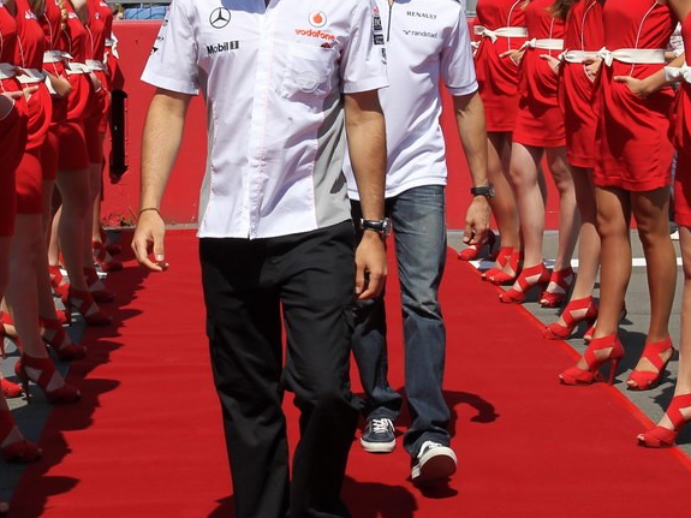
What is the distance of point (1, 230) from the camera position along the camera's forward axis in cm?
524

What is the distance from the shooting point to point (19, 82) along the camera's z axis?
593 cm

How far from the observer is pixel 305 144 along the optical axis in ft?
13.9

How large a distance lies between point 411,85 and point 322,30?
5.27ft

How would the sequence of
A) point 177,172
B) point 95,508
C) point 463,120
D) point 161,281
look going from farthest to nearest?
point 177,172 > point 161,281 > point 463,120 > point 95,508

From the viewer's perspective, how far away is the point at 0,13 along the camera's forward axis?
5663 millimetres

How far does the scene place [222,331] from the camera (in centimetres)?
428

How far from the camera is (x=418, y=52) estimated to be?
5.87 meters

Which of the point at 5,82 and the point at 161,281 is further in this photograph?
the point at 161,281

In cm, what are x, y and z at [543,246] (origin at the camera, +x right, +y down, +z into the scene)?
(142, -9, 1078)

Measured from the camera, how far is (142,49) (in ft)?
38.2

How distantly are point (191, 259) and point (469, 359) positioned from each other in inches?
133

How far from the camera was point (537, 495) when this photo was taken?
5287 millimetres

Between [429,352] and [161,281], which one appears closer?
[429,352]

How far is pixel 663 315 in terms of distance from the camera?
21.5 feet

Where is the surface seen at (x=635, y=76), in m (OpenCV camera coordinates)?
(1.31, -0.83, 6.76)

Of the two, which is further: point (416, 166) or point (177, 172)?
point (177, 172)

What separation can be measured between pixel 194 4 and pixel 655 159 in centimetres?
295

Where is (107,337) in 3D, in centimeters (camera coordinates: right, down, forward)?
(-126, 41, 786)

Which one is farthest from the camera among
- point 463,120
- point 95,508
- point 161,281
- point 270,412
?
point 161,281

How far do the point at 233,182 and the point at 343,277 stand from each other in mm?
411

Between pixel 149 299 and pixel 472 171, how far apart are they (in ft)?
10.9

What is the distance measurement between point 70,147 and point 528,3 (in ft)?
10.4
